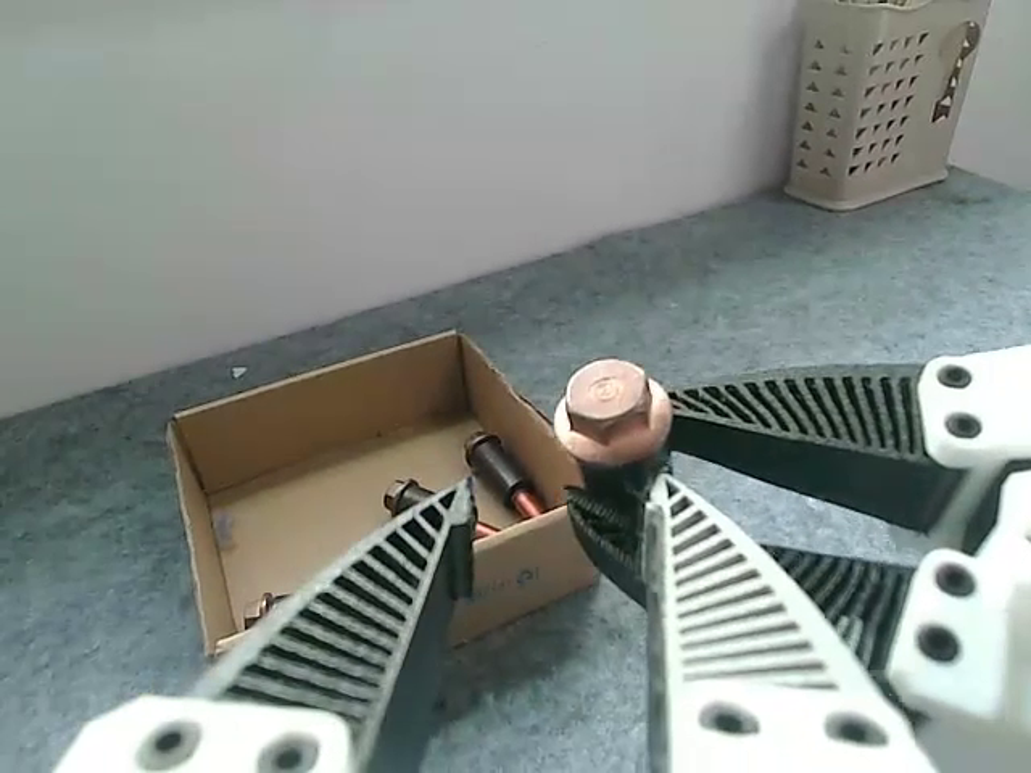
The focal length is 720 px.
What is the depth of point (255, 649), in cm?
8.8
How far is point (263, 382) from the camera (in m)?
0.458
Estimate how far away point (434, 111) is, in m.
0.475
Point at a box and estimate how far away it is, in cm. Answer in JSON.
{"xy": [190, 516], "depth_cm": 30.7}
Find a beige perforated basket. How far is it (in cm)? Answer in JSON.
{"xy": [885, 95], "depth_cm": 56.5}
